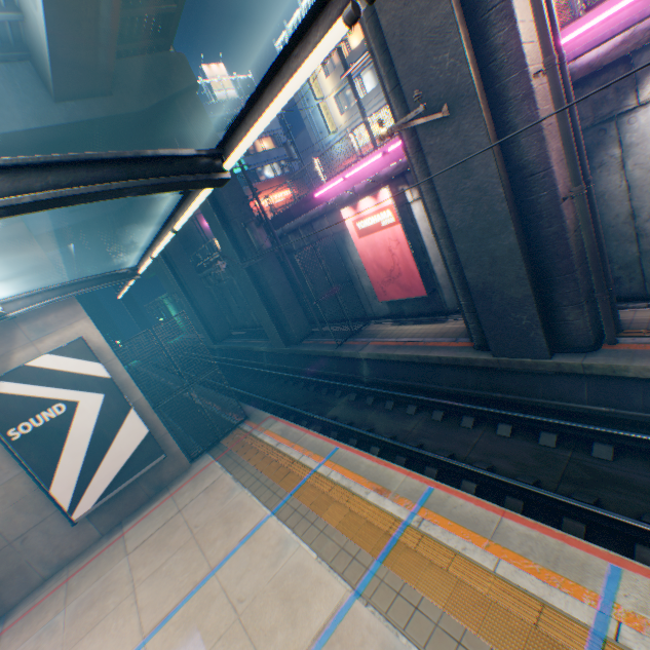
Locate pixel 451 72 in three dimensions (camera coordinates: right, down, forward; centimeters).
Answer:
(264, -529, 688)

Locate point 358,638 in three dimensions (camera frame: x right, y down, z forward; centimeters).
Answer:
(49, 455, 478)

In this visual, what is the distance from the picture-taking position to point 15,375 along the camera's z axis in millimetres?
8370

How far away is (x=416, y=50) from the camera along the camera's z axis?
7.12 meters

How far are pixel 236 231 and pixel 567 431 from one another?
16242mm

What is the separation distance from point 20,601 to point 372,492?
10210mm

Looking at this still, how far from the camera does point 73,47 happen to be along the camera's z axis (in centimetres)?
1068

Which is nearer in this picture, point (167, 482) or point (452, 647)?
point (452, 647)

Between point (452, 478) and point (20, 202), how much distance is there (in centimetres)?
909

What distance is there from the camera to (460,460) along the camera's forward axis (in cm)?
842

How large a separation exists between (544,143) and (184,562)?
1215cm

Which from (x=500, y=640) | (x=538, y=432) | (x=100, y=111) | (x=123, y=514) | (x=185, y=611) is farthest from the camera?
(x=100, y=111)

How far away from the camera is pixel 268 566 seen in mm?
6531

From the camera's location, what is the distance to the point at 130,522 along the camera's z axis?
32.9ft

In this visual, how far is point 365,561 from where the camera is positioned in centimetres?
581

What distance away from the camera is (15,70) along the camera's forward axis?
11.9 metres

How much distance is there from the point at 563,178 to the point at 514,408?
606cm

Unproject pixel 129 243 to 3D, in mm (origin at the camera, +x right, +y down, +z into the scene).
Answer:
(-26326, -10961, 44240)

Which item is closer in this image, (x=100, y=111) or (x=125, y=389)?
(x=125, y=389)

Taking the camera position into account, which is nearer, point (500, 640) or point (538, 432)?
point (500, 640)

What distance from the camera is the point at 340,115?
91.7 feet

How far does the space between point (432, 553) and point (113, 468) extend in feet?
29.3

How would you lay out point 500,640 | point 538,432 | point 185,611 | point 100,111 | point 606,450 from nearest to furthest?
point 500,640
point 185,611
point 606,450
point 538,432
point 100,111
